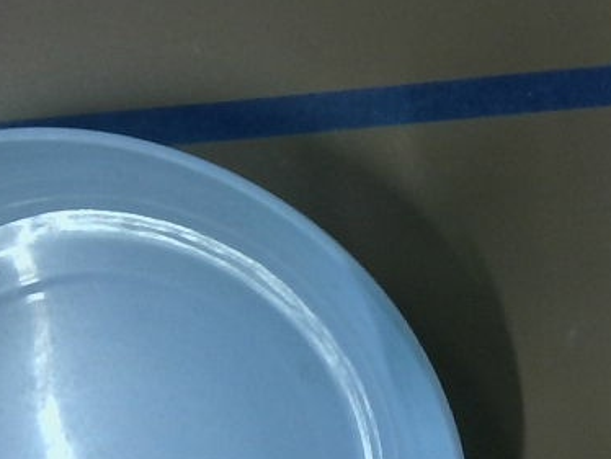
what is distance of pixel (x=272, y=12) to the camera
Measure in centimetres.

roughly 19.5 centimetres

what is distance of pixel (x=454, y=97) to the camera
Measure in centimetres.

roughly 19.2 centimetres

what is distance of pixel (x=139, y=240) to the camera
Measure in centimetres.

roughly 20.3 centimetres

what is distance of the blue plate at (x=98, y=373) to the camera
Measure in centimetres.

roughly 21.3 centimetres

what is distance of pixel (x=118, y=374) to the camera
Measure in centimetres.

roughly 21.3 centimetres

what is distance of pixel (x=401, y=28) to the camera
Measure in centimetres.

roughly 19.1 centimetres

